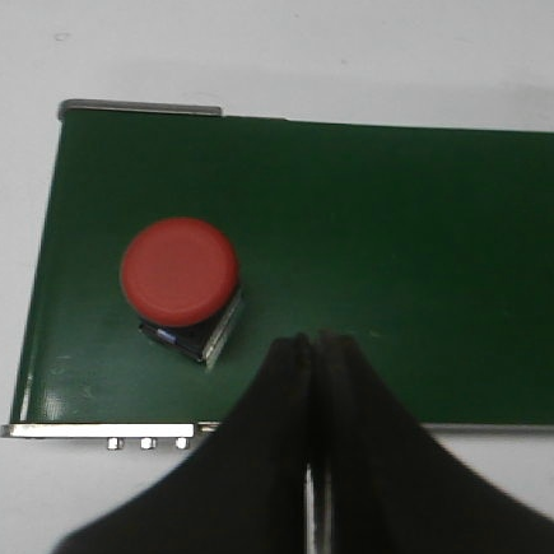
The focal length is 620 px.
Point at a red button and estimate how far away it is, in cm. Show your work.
Pixel: (178, 266)
Endpoints: (121, 272), (237, 272)
Size in pixels = 237 − 121 = 116 px
Actual size ≈ 4.1 cm
Depth = focal length × actual size ÷ size in pixels = 620 × 4.1 ÷ 116 = 21.9 cm
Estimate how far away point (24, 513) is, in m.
0.31
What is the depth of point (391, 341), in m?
0.28
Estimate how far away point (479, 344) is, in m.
0.29
